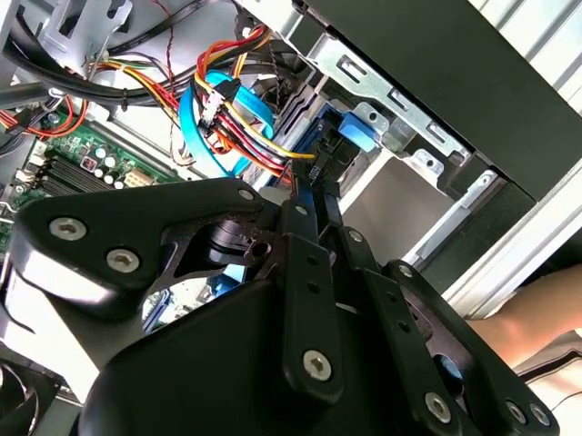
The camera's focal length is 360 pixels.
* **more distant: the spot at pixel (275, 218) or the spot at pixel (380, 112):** The spot at pixel (380, 112)
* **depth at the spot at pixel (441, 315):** 10.6cm
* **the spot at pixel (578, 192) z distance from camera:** 35.8cm
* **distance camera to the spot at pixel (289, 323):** 6.9cm
